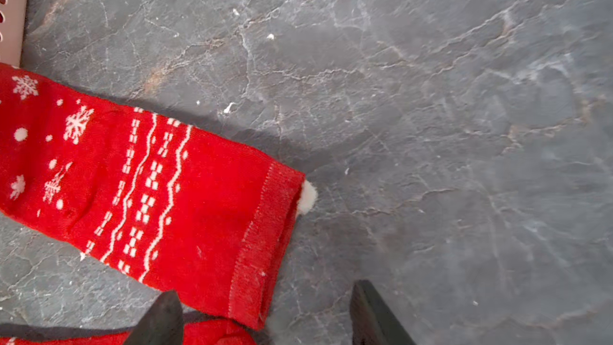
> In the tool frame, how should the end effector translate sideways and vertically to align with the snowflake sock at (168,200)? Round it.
Left 0.05m and down 0.02m.
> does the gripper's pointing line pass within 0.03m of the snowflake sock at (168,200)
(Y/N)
N.
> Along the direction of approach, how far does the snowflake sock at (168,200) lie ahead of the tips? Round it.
0.08m.
